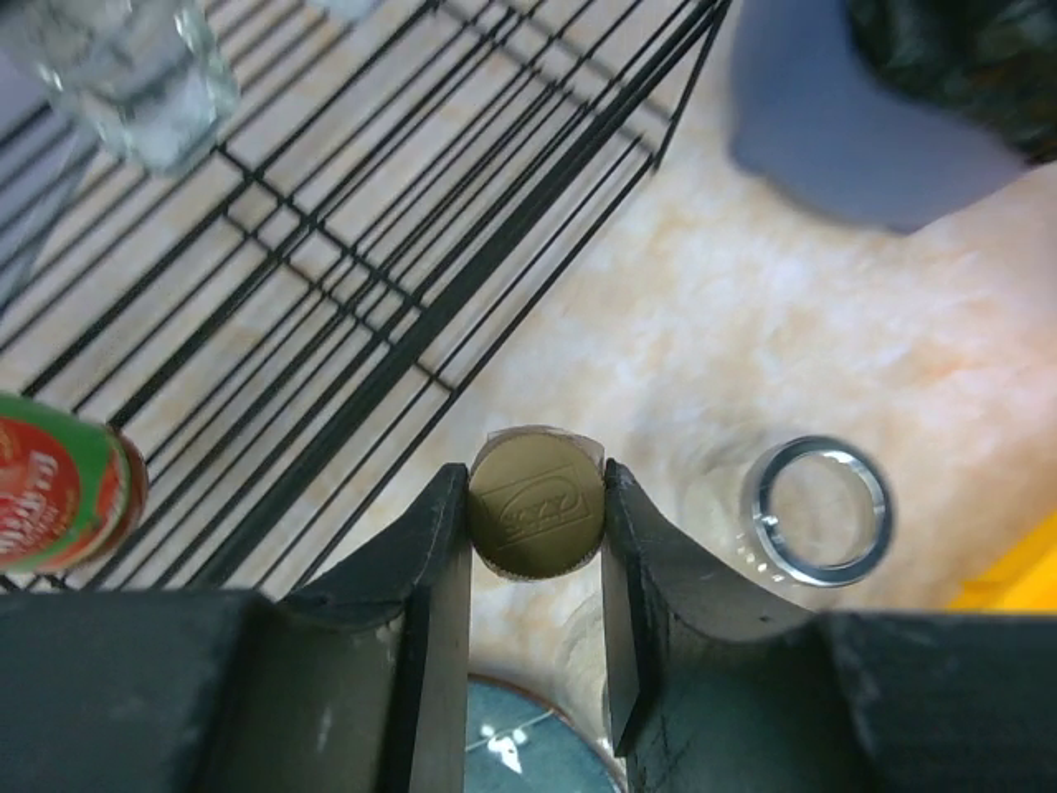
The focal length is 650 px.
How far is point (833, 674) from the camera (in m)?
0.035
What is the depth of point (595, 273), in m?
0.422
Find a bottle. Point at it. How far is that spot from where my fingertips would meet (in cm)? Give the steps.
Where the fingertips would meet: at (540, 480), depth ≈ 14.9 cm
Bottle: at (71, 474), depth ≈ 18.8 cm
Forward = object depth - fingertip depth = 18.8 - 14.9 = 3.9 cm
Right of the fingertips ≈ -13.8 cm
Down from the fingertips ≈ 0.4 cm
Straight-line distance = sqrt(forward^2 + right^2 + down^2) = sqrt(3.9^2 + (-13.8)^2 + 0.4^2) = 14.3 cm
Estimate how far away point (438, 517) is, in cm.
10.8
